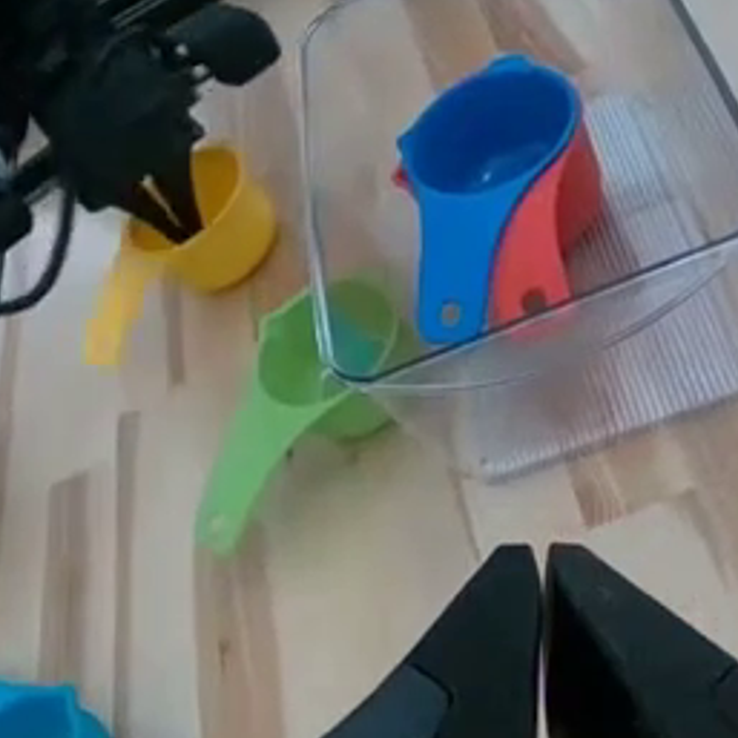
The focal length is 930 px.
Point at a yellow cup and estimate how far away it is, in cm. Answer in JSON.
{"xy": [222, 254], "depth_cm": 50.7}
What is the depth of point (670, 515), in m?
0.347
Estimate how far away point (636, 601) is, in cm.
8.8
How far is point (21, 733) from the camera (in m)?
0.382
